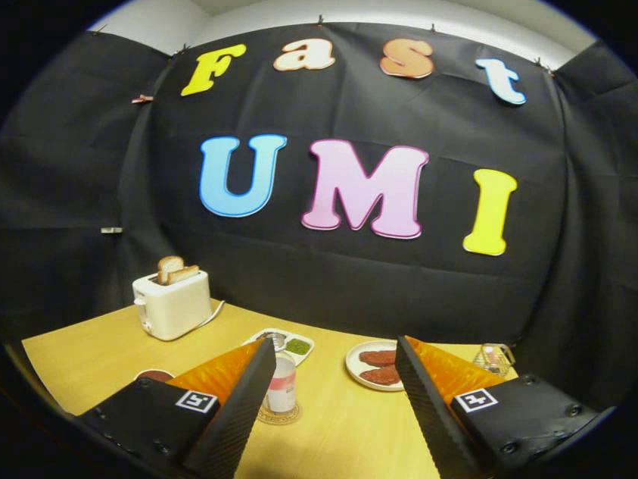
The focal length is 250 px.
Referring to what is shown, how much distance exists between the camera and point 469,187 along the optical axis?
1.990ft

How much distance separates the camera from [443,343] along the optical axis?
2.146 ft

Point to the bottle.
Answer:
(282,383)

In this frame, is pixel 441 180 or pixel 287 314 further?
pixel 287 314

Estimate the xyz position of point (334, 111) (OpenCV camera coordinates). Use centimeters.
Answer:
(3.9, -45.8, 68.1)

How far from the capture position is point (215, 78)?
30.95 inches

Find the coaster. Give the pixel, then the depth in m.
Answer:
(279,414), 0.313 m

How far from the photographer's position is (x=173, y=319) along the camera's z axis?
518 millimetres

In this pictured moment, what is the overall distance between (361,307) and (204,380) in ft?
2.18

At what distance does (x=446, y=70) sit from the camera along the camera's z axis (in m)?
0.58

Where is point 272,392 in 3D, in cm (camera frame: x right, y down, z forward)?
(-7.3, 25.1, 29.0)

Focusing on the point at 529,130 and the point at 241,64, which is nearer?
the point at 529,130

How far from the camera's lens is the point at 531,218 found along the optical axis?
22.12 inches

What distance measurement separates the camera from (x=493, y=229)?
0.60m

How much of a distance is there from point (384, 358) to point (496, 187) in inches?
24.85

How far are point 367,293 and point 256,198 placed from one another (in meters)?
0.48

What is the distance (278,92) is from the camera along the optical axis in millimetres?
720

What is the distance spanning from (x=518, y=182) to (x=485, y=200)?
0.492 feet

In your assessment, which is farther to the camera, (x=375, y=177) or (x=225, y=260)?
(x=225, y=260)
